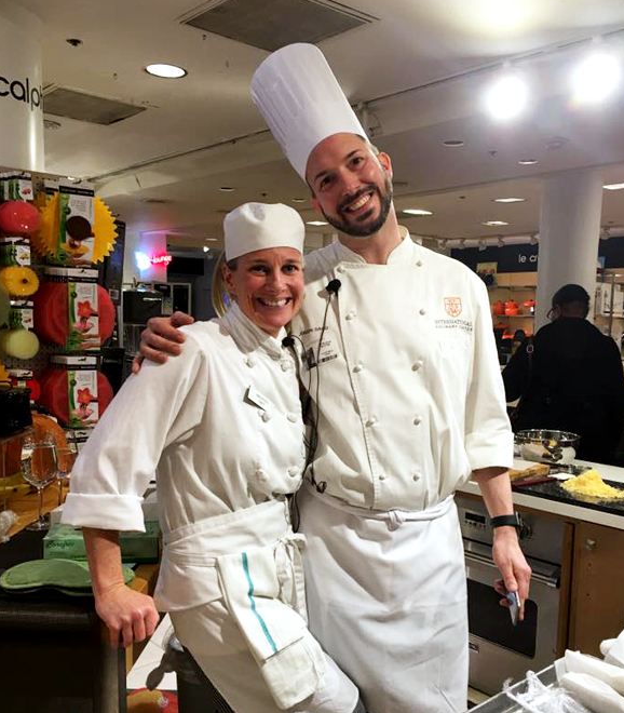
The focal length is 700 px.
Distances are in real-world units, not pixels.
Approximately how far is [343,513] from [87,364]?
6.64ft

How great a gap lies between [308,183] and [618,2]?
2583mm

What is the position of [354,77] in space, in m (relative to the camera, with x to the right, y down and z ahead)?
(0.27, -1.74, 4.38)

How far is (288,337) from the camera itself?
5.06 ft

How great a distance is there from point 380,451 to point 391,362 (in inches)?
7.7

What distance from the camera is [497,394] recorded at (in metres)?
1.68

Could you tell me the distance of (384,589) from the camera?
1.50 metres

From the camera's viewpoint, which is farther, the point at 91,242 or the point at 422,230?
the point at 422,230

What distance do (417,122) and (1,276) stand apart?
2945 mm

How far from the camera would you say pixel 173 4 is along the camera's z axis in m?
3.44

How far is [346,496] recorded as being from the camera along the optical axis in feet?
4.89

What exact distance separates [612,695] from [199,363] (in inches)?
34.3

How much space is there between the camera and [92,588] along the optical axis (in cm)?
137

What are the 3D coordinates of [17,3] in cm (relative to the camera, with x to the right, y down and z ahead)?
(-147, -176, 352)

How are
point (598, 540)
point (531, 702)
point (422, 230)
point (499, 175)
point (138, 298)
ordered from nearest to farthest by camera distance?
point (531, 702) < point (598, 540) < point (499, 175) < point (138, 298) < point (422, 230)

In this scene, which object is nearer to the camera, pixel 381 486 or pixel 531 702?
pixel 531 702

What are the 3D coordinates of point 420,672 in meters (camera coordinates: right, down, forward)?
(0.24, 0.68, 1.52)

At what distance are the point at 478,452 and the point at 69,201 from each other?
214 centimetres

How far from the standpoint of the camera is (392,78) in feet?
14.5

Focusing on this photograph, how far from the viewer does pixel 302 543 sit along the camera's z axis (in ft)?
4.87

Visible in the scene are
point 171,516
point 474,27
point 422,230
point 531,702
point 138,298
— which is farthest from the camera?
point 422,230

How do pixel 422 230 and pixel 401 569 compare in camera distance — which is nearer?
pixel 401 569

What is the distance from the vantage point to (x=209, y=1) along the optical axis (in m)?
3.38
